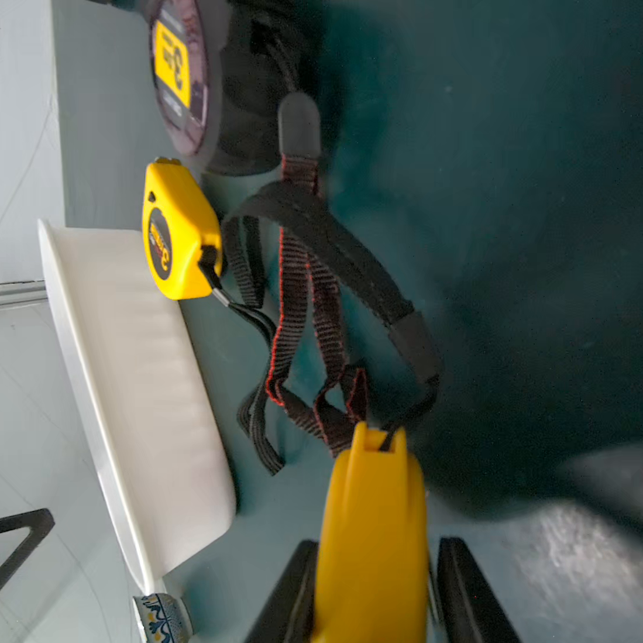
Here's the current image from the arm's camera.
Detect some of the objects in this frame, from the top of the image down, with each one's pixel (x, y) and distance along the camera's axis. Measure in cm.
black tape measure: [222, 71]; 10.8 cm
white plastic tray: [161, 466]; 24.5 cm

